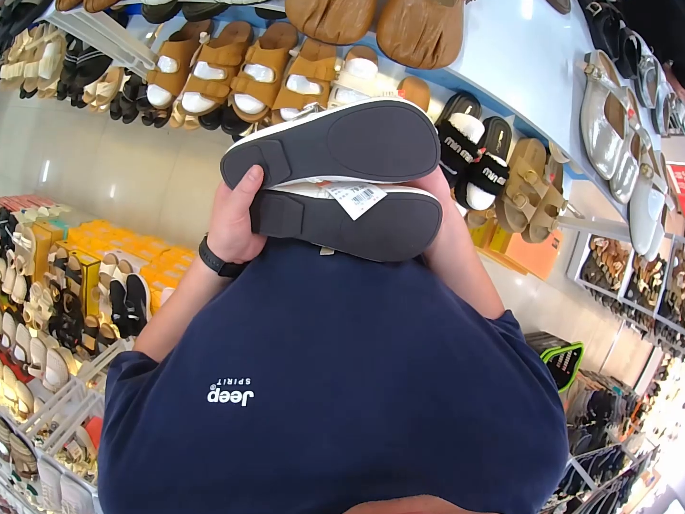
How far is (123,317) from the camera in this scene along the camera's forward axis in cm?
89.1

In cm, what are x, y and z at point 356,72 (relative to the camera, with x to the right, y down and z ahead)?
(3.5, -35.0, 47.9)

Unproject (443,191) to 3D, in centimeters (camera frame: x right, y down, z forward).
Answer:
(12.0, -7.7, 32.7)

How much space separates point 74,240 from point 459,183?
5.959 feet

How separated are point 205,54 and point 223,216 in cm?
42.0

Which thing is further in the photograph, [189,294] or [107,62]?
[107,62]

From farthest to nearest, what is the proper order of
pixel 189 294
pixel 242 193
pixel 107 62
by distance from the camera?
pixel 107 62
pixel 189 294
pixel 242 193

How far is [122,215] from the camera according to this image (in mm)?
1538

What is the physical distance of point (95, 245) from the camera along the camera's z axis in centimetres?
115.5

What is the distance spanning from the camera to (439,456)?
15.5cm

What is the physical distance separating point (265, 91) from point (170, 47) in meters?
0.25

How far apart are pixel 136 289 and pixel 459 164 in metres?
1.15

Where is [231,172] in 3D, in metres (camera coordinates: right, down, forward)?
(-0.112, -0.088, 0.276)

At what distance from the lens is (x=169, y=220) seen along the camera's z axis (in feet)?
5.21

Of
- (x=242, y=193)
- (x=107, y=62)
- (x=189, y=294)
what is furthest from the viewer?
(x=107, y=62)

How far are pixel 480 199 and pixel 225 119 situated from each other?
790 millimetres

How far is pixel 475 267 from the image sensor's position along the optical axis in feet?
1.25

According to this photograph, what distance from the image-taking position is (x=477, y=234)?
1188 mm

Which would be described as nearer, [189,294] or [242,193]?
[242,193]

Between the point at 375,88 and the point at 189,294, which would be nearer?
the point at 189,294

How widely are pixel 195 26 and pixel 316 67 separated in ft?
1.11

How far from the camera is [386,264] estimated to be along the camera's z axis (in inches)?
13.51

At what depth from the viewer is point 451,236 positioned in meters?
0.35
